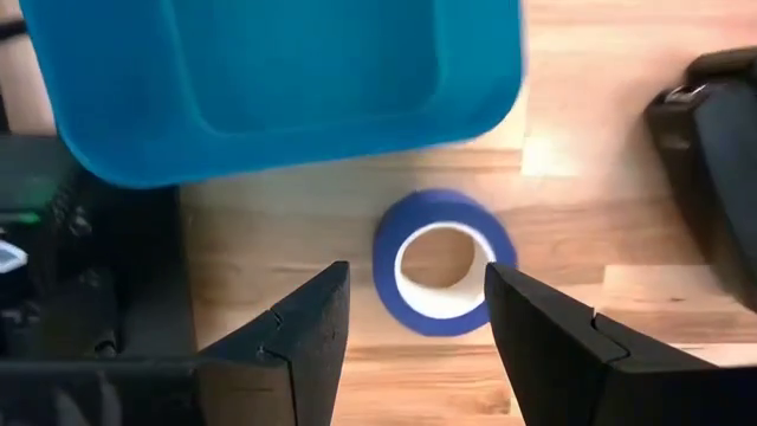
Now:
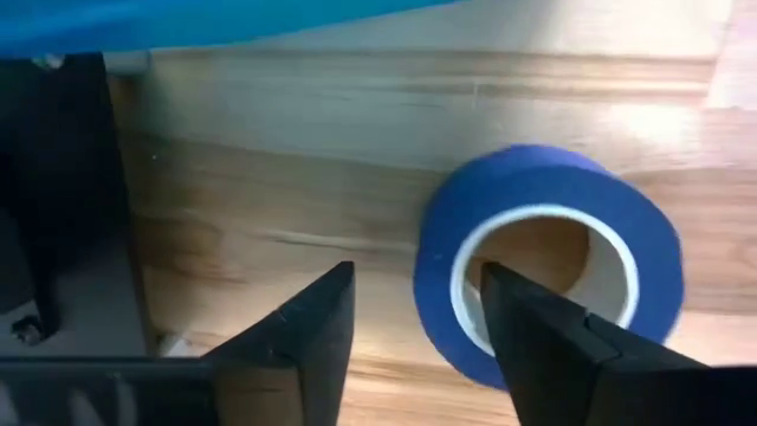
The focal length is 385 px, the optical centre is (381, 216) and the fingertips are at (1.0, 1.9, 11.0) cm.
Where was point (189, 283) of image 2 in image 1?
[216, 308]
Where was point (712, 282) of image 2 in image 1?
[542, 268]
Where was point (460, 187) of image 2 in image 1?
[392, 217]
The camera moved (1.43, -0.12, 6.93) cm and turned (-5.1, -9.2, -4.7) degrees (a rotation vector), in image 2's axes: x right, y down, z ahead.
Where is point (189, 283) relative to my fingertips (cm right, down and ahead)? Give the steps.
Same point in image 1: (216, 308)
Lens distortion: small
Without the rotation = (216, 308) rotated by (5.1, 9.2, 4.7) degrees = (282, 258)
Shift in x = 282 - 189 = 93 px
Pixels from centre = 282 - 381 = -99 px
Depth = (focal length × move right - pixels from centre × move ahead) / shift = (385 × 1.43 - (-99) × 6.93) / 93 = (550.55 - (-686.07)) / 93 = 1236.62 / 93 = 13.3 cm
Right of the camera = (x - centre x) × depth / focal length = (189 - 381) × 13.3 / 385 = -6.6 cm
Down from the camera = (y - centre y) × depth / focal length = (283 - 216) × 13.3 / 385 = 2.3 cm
Offset = (right, down, depth) - fingertips = (-6.6, 2.3, 13.3) - (1.0, 1.9, 11.0) = (-7.6, 0.4, 2.3) cm
Between the fingers? no
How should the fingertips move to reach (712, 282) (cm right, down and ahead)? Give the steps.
Same point in image 1: (542, 268)
Lens distortion: small
Without the rotation = (542, 268) rotated by (5.1, 9.2, 4.7) degrees = (614, 253)
Shift in x = 614 - 712 = -98 px
Pixels from centre = 614 - 381 = 233 px
Depth = (focal length × move right - pixels from centre × move ahead) / shift = (385 × 1.43 - 233 × 6.93) / (-98) = (550.55 - 1614.69) / (-98) = -1064.14 / (-98) = 10.9 cm
Right of the camera ≈ 9.6 cm
Down from the camera ≈ 1.9 cm
Offset = (right, down, depth) - fingertips = (9.6, 1.9, 10.9) - (1.0, 1.9, 11.0) = (8.6, 0.0, -0.1) cm
Between the fingers? no
